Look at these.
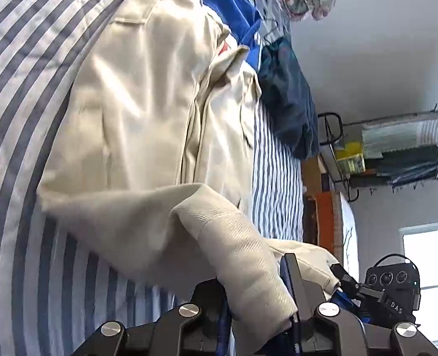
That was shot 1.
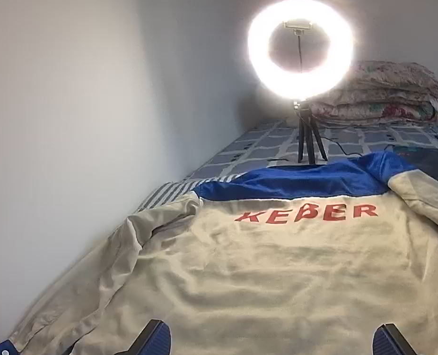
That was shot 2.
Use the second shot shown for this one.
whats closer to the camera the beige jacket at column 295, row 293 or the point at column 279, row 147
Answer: the beige jacket at column 295, row 293
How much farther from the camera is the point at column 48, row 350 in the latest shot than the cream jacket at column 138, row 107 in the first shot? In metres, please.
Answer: 0.114 m
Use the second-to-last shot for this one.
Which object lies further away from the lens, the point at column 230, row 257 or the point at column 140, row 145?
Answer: the point at column 140, row 145
